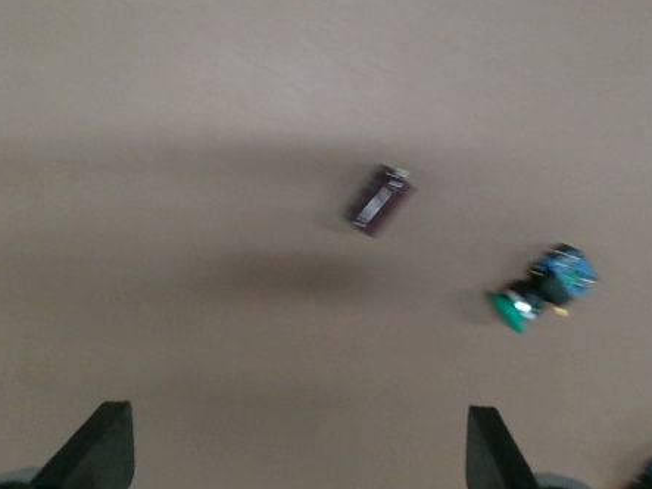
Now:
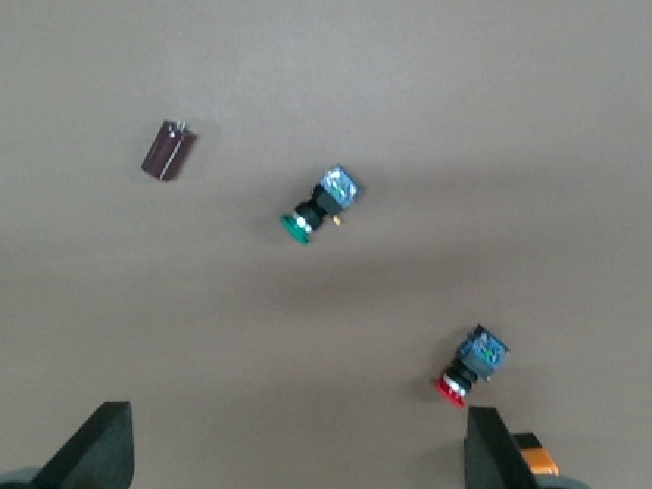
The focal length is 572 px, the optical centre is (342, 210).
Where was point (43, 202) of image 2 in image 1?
[213, 237]
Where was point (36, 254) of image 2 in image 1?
[192, 296]
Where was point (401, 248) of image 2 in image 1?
[615, 346]
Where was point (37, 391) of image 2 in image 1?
[162, 454]
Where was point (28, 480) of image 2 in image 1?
on the gripper
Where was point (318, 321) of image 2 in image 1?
[505, 416]
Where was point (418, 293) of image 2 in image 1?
[622, 399]
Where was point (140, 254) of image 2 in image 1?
[317, 313]
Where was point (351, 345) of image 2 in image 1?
[535, 447]
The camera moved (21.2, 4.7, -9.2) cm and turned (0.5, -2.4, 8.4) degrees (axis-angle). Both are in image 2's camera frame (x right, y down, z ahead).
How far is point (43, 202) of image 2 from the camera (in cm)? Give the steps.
In image 1: (213, 237)
Lens distortion: small
Corrected for the turn = (213, 237) rotated by (-0.5, 2.4, -8.4) degrees = (243, 258)
Parallax in x = 243 − 43 = 200 px
Pixels from centre = 243 − 342 = -99 px
Depth = (focal length × move right − pixels from centre × move ahead) ÷ parallax = (572 × 21.2 − (-99) × (-9.2)) ÷ 200 = (12126.4 − 910.8) ÷ 200 = 11215.6 ÷ 200 = 56.1 cm
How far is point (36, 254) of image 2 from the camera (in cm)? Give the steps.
In image 1: (192, 296)
Lens distortion: small
Corrected for the turn = (192, 296) rotated by (-0.5, 2.4, -8.4) degrees = (231, 319)
Parallax in x = 231 − 36 = 195 px
Pixels from centre = 231 − 342 = -111 px
Depth = (focal length × move right − pixels from centre × move ahead) ÷ parallax = (572 × 21.2 − (-111) × (-9.2)) ÷ 195 = (12126.4 − 1021.2) ÷ 195 = 11105.2 ÷ 195 = 56.9 cm
